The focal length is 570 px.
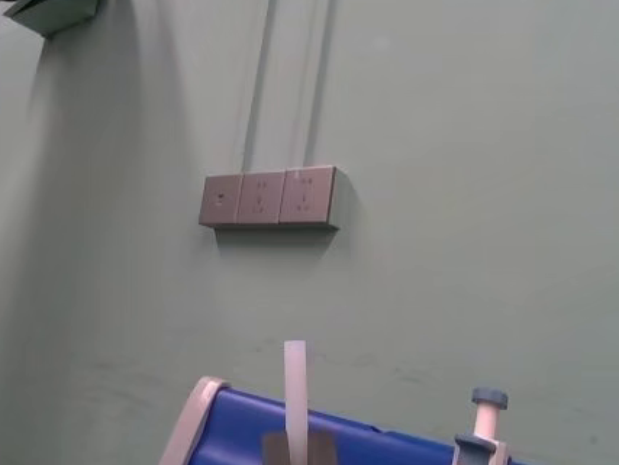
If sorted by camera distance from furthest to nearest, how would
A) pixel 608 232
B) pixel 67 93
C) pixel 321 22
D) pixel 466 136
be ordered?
1. pixel 67 93
2. pixel 321 22
3. pixel 466 136
4. pixel 608 232

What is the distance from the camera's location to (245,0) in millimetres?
1115

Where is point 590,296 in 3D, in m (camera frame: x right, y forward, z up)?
(0.313, 0.661, -0.072)

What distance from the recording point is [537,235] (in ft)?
2.327

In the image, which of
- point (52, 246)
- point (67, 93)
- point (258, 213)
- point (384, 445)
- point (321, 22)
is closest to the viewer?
point (384, 445)

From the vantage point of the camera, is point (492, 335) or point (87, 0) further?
point (87, 0)

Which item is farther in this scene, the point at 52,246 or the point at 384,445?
the point at 52,246

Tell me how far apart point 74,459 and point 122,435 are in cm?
14.9

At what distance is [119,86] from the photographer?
129.4 cm

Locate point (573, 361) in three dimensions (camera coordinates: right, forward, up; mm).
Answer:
(292, 653, -144)

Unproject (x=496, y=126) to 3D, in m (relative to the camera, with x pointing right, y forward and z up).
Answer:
(0.243, 0.772, 0.138)

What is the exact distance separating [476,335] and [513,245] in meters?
0.120

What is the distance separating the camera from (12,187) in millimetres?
1471

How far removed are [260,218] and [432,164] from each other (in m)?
0.276

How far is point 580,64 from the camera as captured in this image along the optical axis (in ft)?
2.411

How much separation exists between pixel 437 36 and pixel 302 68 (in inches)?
9.38

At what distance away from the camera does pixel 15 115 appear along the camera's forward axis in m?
1.558

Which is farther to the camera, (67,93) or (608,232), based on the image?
(67,93)

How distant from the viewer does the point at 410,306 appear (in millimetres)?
774

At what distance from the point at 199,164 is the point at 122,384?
0.442 m

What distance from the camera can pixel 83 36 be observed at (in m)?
1.448

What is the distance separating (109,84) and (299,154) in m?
0.629

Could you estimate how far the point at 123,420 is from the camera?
3.353 ft
